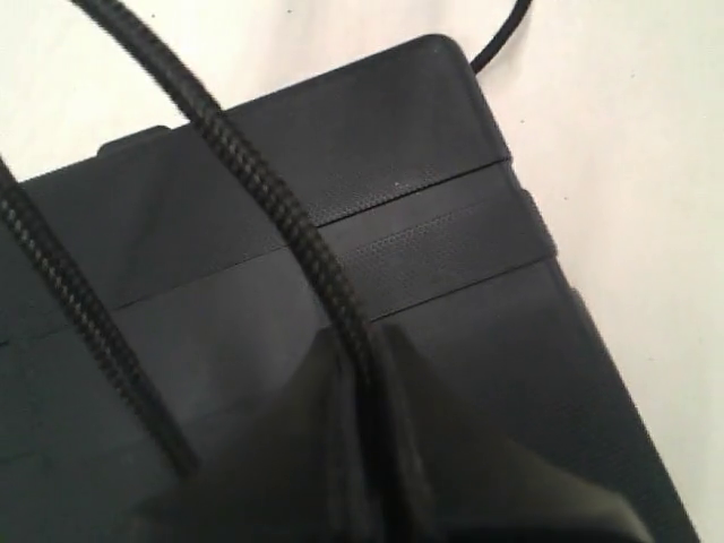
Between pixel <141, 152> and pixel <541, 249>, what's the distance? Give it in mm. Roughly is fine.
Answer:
150
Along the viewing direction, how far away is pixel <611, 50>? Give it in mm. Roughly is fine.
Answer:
266
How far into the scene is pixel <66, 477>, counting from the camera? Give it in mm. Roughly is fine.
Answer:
183
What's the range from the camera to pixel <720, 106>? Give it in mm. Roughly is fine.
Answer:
253
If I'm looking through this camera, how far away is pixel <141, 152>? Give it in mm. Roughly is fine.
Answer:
211
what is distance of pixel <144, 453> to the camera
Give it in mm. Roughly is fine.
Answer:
182
